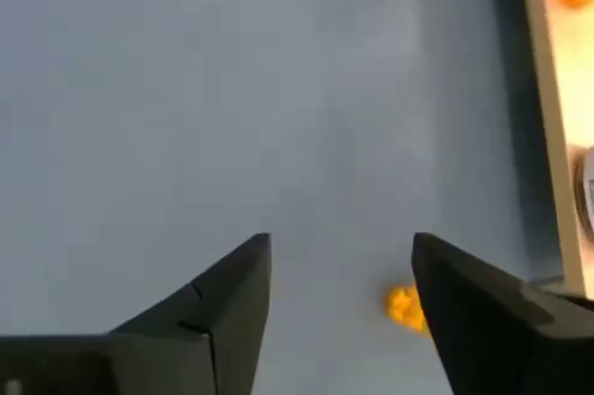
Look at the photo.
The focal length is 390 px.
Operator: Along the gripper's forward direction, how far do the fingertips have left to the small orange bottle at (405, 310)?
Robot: 7.9 centimetres
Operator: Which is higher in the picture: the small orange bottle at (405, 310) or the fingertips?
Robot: the fingertips
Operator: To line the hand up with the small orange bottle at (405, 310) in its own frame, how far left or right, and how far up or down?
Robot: 3.8 centimetres to the right, 8.1 centimetres down
